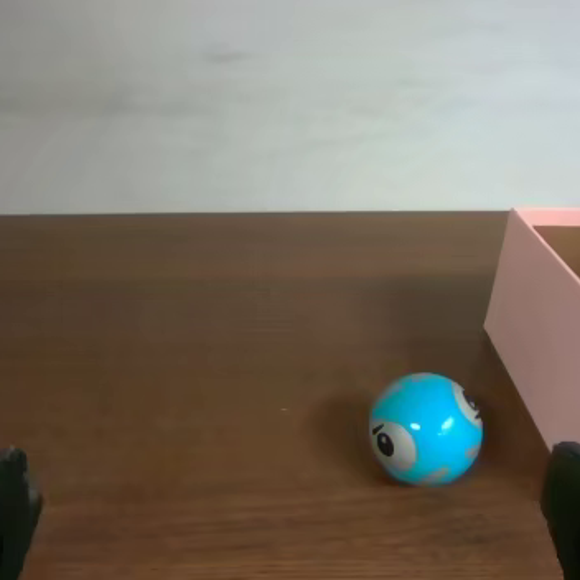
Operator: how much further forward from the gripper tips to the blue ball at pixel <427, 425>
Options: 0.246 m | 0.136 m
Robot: 0.136 m
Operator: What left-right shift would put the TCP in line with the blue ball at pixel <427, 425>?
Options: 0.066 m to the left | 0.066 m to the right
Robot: 0.066 m to the right
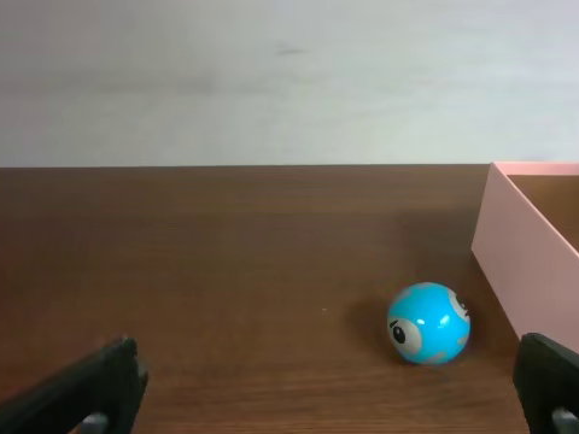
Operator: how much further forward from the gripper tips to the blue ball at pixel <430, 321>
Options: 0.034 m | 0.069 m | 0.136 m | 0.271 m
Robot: 0.136 m
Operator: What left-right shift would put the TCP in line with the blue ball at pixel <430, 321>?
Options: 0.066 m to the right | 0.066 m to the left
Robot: 0.066 m to the right
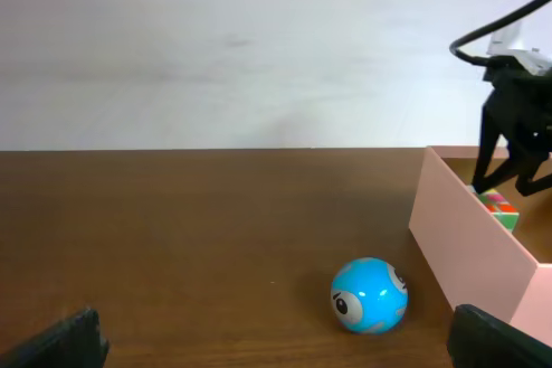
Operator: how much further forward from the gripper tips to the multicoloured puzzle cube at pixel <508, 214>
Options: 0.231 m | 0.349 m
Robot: 0.231 m
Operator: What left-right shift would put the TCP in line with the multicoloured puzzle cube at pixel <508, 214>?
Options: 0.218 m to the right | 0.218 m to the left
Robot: 0.218 m to the right
